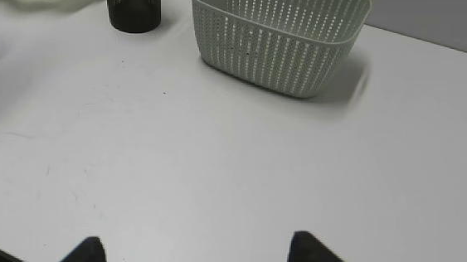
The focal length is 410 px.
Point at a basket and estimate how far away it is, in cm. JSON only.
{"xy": [285, 45], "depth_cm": 45.9}
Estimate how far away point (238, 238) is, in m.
0.387
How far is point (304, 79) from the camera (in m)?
0.488
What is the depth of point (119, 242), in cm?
38.0
